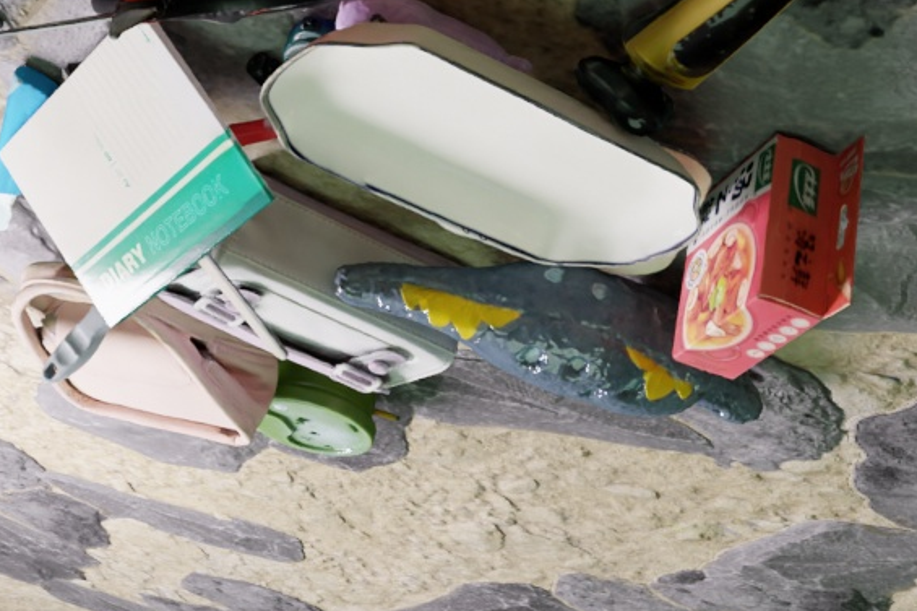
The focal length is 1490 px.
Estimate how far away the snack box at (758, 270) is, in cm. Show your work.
Opposite edges: (768, 139), (768, 356)
Real size ≈ 12.8 cm
Size in pixels = 356 − 139 = 217 px
Distance from the camera = focal length × real size ÷ size in pixels = 1490 × 12.8 ÷ 217 = 87.9 cm
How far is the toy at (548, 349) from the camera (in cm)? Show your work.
Opposite edges: (337, 271), (762, 403)
Real size ≈ 30.9 cm
Size in pixels = √((762 − 337)² + (403 − 271)²) = 445 px
Distance from the camera = focal length × real size ÷ size in pixels = 1490 × 30.9 ÷ 445 = 103.5 cm
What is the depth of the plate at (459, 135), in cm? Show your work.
Opposite edges: (286, 57), (683, 246)
Real size ≈ 25.3 cm
Size in pixels = √((683 − 286)² + (246 − 57)²) = 440 px
Distance from the camera = focal length × real size ÷ size in pixels = 1490 × 25.3 ÷ 440 = 85.7 cm
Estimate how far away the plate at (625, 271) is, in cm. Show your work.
Opposite edges: (465, 237), (686, 153)
Real size ≈ 14.8 cm
Size in pixels = √((686 − 465)² + (237 − 153)²) = 236 px
Distance from the camera = focal length × real size ÷ size in pixels = 1490 × 14.8 ÷ 236 = 93.4 cm
